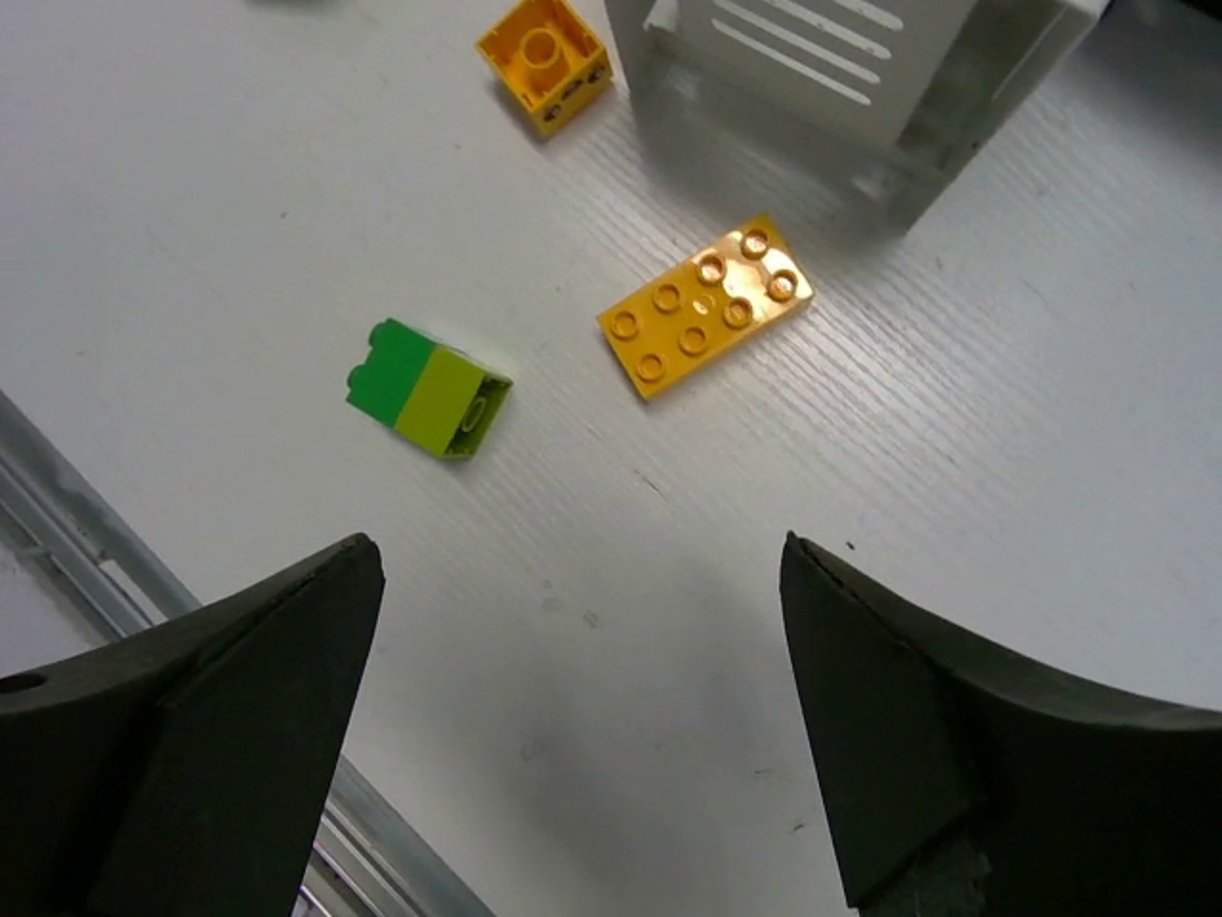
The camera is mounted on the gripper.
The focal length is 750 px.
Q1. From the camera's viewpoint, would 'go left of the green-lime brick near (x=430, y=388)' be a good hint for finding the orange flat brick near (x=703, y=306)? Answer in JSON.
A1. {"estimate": "no"}

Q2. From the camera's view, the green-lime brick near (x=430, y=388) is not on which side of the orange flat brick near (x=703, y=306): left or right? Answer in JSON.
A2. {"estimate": "right"}

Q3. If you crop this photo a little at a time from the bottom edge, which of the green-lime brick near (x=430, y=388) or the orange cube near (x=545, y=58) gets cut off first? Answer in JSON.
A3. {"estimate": "the green-lime brick"}

